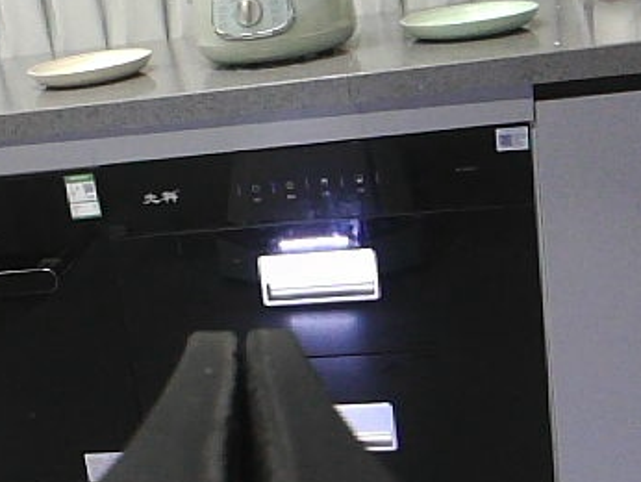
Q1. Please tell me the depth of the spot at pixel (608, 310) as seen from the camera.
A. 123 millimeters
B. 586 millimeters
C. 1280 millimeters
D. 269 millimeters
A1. C

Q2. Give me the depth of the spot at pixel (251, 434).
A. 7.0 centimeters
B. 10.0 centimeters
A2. B

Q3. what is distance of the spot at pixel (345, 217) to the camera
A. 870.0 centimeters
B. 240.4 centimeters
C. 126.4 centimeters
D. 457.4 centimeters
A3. C

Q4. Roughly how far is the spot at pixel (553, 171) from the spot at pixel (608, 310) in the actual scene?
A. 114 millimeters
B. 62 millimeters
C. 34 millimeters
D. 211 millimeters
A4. D

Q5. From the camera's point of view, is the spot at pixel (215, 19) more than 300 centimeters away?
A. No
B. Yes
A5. A

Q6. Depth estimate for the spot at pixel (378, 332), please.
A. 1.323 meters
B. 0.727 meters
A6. A

